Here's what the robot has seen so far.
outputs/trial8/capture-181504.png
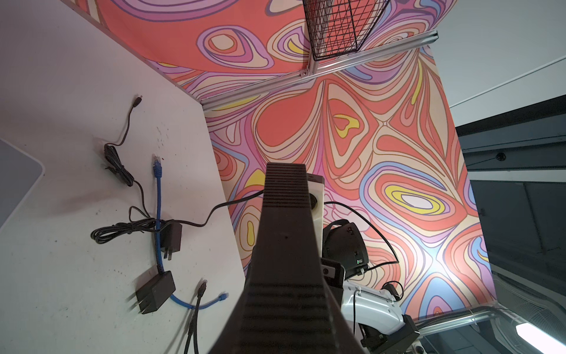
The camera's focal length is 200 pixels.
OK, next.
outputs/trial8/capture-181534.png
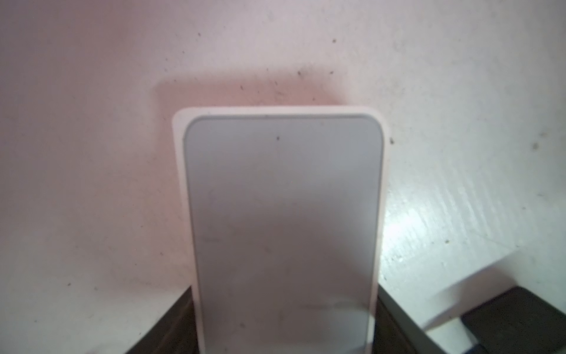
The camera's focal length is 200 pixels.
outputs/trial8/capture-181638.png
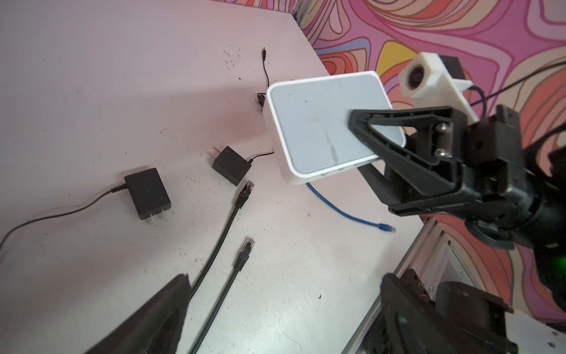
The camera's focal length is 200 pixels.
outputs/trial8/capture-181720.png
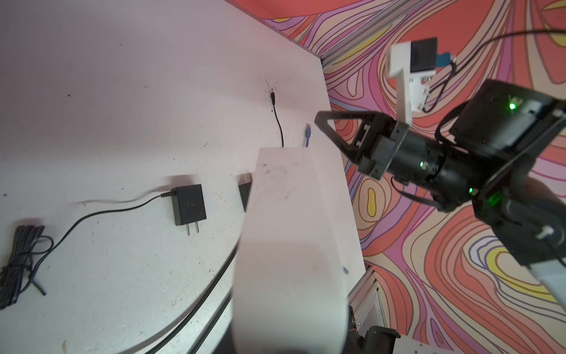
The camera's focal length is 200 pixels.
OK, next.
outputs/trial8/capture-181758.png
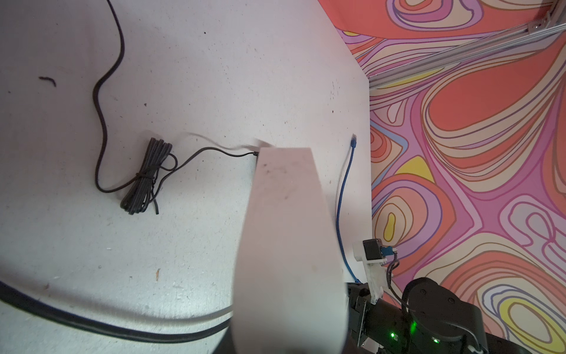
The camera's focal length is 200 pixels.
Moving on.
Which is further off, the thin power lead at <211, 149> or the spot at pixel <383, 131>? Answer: The spot at pixel <383, 131>
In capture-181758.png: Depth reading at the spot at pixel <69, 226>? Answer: 139 millimeters
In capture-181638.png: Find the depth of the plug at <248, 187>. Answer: 314 millimeters
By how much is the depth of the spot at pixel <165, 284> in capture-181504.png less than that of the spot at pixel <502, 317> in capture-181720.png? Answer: 172 millimeters
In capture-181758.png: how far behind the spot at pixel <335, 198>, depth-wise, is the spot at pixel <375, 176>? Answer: 282 millimeters
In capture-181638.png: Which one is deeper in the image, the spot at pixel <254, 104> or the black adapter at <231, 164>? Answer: The spot at pixel <254, 104>
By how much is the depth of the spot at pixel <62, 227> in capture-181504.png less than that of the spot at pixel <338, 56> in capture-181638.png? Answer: 402 millimeters
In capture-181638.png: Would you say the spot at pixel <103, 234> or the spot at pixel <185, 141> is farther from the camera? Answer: The spot at pixel <185, 141>
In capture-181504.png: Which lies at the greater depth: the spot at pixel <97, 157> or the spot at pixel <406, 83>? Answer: The spot at pixel <406, 83>
